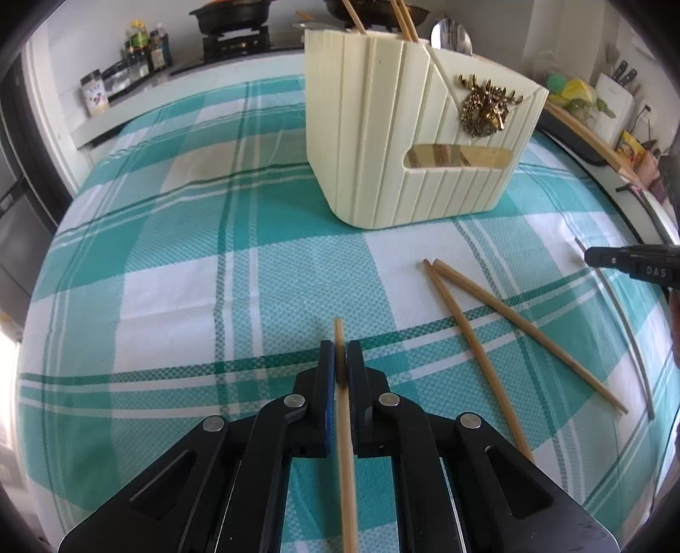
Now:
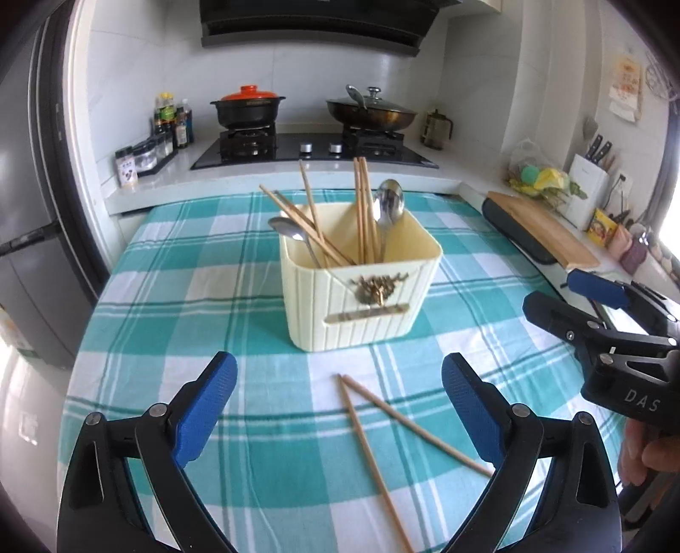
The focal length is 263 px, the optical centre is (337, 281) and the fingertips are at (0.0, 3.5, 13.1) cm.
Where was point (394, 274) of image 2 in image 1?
[509, 91]
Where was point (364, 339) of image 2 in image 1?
[448, 208]
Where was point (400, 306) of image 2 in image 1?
[503, 153]
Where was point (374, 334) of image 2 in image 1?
[463, 200]
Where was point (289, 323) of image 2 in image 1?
[326, 190]
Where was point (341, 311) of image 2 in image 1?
[434, 141]
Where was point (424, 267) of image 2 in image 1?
[537, 96]
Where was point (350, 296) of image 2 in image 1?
[452, 112]
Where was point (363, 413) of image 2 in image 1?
[477, 325]
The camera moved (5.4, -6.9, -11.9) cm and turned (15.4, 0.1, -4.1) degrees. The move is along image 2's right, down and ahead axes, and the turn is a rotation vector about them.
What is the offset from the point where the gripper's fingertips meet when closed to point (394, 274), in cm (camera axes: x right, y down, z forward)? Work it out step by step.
Same point in image 1: (509, 91)
Lens distortion: too large to triangulate
Depth by eye ≈ 24.3 cm
Right of the camera = (x - centre x) × depth / focal length = (394 - 337) × 24.3 / 263 = 5.3 cm
Down from the camera = (y - centre y) × depth / focal length = (274 - 281) × 24.3 / 263 = -0.6 cm
Offset = (right, down, depth) - fingertips = (5.3, -0.6, 24.3) - (0.0, 3.5, 13.1) = (5.3, -4.1, 11.2) cm
Between the fingers? no
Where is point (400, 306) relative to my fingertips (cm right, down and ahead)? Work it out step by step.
Same point in image 1: (503, 153)
Lens distortion: too large to triangulate
Depth by eye ≈ 28.1 cm
Right of the camera = (x - centre x) × depth / focal length = (400 - 337) × 28.1 / 263 = 6.7 cm
Down from the camera = (y - centre y) × depth / focal length = (306 - 281) × 28.1 / 263 = 2.7 cm
Offset = (right, down, depth) - fingertips = (6.7, 2.7, 28.1) - (0.0, 3.5, 13.1) = (6.7, -0.8, 15.0) cm
Between the fingers? no
